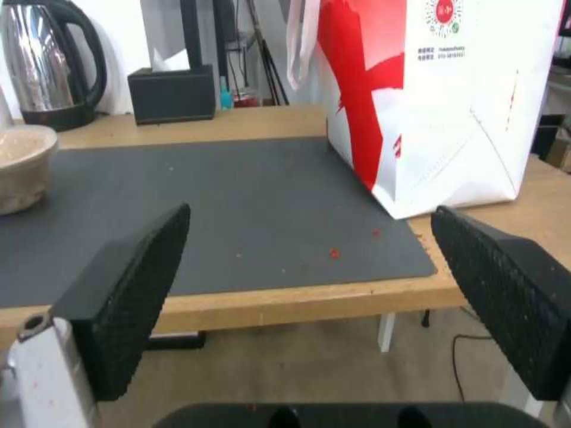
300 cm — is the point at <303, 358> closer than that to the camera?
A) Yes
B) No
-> A
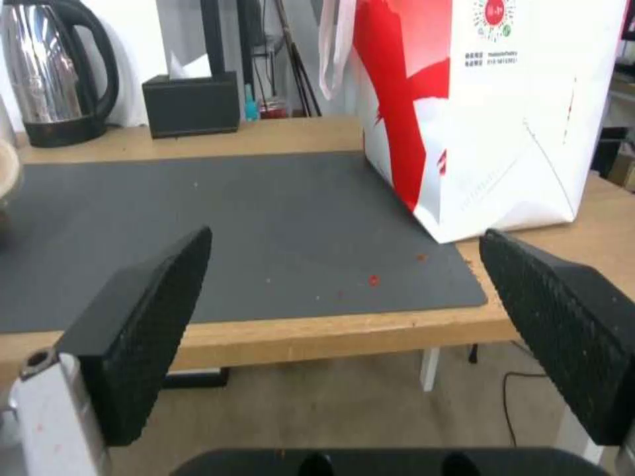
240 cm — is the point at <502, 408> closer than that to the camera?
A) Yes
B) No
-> A
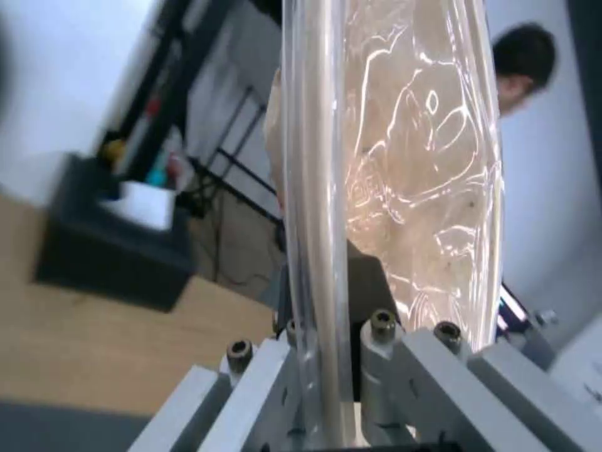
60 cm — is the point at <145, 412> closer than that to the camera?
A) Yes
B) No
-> A
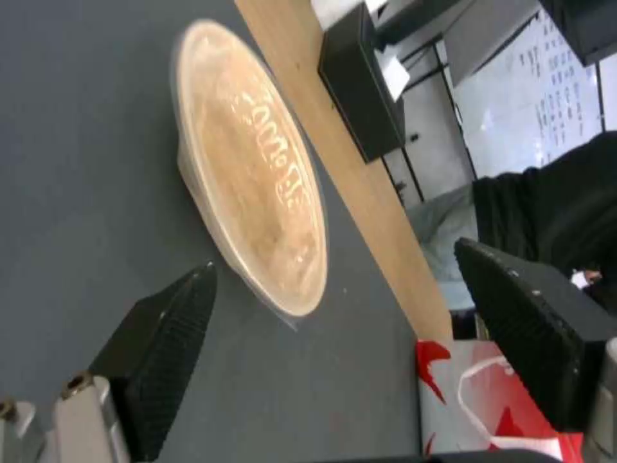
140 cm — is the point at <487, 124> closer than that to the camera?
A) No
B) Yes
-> A
